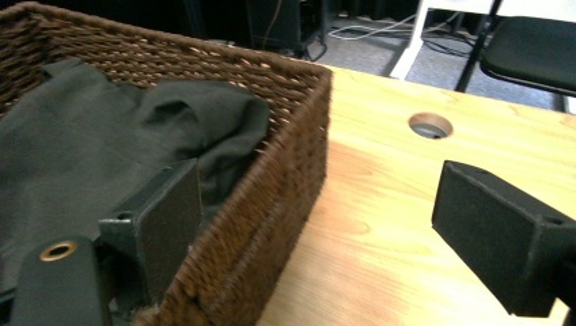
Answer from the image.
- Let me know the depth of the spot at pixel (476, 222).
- ~7.9cm
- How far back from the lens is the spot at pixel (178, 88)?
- ~25.7cm
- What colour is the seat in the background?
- Black
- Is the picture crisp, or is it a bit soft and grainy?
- It is a bit soft and grainy, though the main objects are still easy to make out.
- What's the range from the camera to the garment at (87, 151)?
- ~26.1cm
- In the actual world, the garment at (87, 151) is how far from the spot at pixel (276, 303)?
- ~20.9cm
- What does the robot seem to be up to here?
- It seems to be putting dark cloth into a basket or taking it out.
